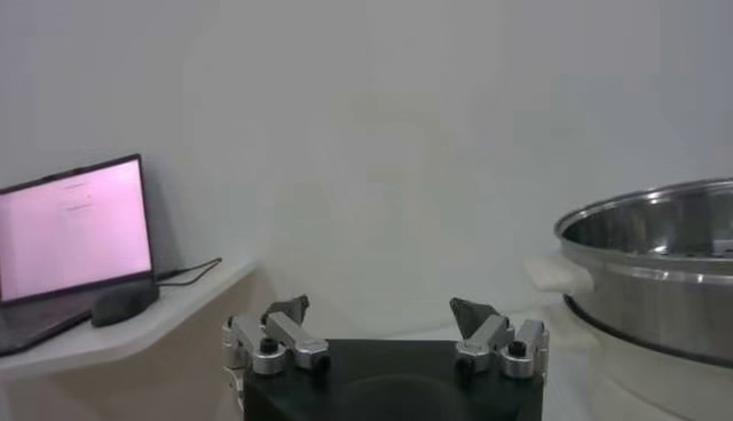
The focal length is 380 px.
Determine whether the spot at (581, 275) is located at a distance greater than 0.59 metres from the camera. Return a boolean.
false
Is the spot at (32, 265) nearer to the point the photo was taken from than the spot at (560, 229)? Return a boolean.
false
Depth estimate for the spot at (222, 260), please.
Around 0.747 metres.
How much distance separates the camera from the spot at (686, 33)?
Its depth is about 0.604 metres.
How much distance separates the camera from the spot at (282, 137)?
The depth is 0.707 metres.
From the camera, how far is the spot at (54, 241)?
The camera is 0.736 metres from the spot at (54, 241).
